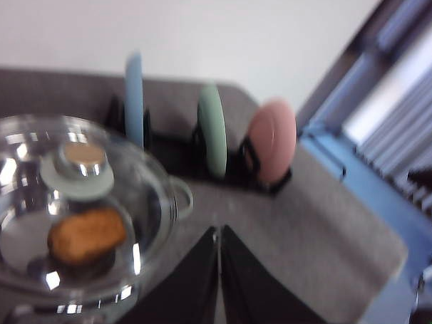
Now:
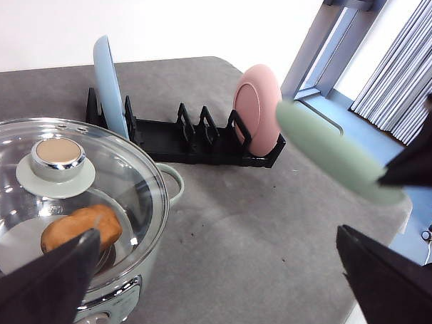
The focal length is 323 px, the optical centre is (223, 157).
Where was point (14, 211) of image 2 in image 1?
[24, 202]
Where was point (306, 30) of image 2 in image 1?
[324, 70]
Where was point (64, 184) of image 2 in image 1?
[82, 186]
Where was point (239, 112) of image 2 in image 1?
[252, 140]
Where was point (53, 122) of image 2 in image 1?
[78, 125]
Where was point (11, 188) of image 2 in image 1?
[26, 179]
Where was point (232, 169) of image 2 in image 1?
[236, 193]
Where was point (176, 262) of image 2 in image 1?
hidden
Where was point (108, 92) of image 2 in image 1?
[132, 103]
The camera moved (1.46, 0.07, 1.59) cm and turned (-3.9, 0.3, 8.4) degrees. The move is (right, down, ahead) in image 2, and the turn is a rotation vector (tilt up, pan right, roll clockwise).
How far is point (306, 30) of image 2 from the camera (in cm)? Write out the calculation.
Same point in image 1: (324, 70)
Lens distortion: small
With the camera's turn undone = (324, 70) rotated by (3.9, -0.3, -8.4) degrees = (309, 32)
Parallax in x = 309 − 306 = 3 px, too small to triangulate
Depth by eye ≈ 164.0 cm
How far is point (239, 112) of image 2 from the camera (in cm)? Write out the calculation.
Same point in image 1: (252, 140)
Lens distortion: small
With the camera's turn undone = (252, 140) rotated by (3.9, -0.3, -8.4) degrees = (246, 114)
Parallax in x = 246 − 239 = 7 px, too small to triangulate
Depth by eye ≈ 74.6 cm
